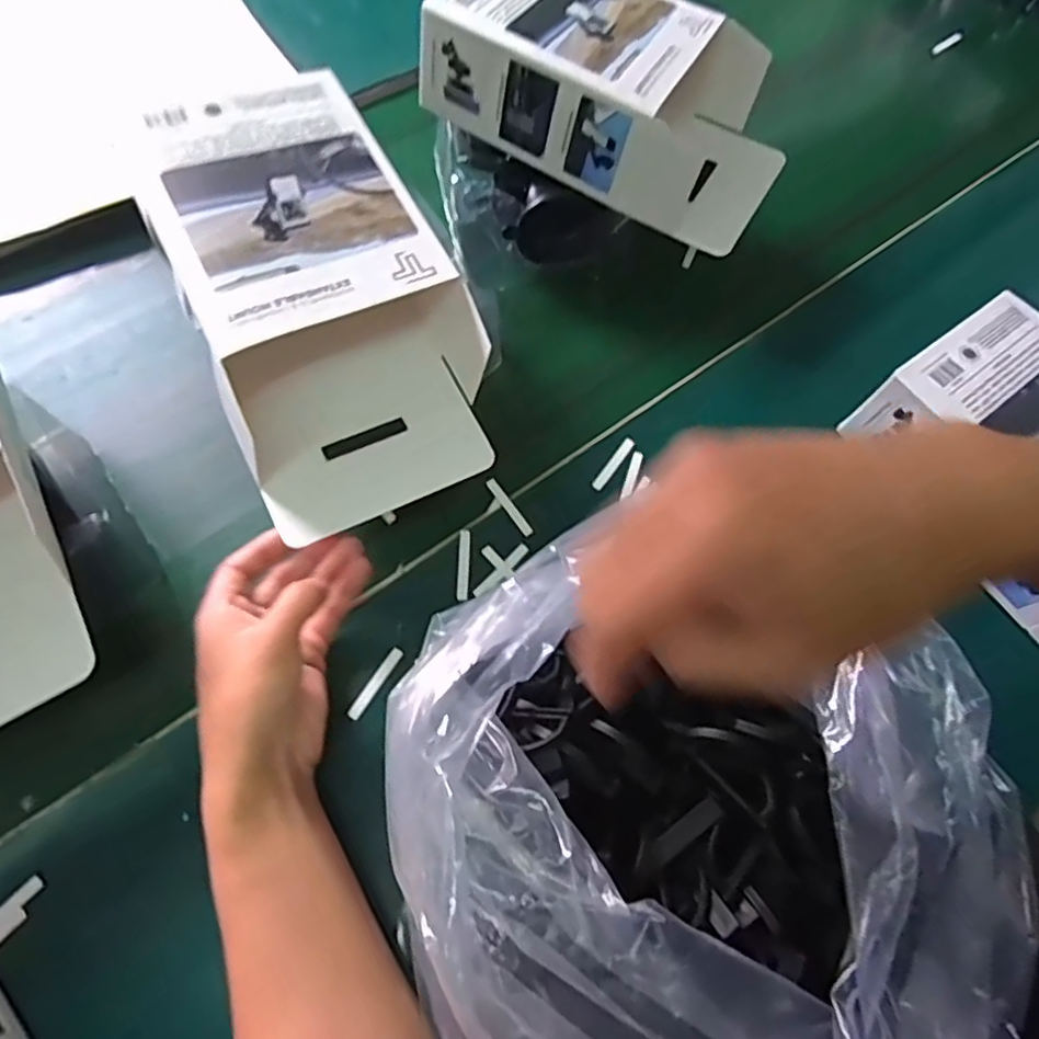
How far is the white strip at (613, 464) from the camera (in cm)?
46.3
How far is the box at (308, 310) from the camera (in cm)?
38.9
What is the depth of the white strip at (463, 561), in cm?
42.7
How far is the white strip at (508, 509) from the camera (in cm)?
44.3
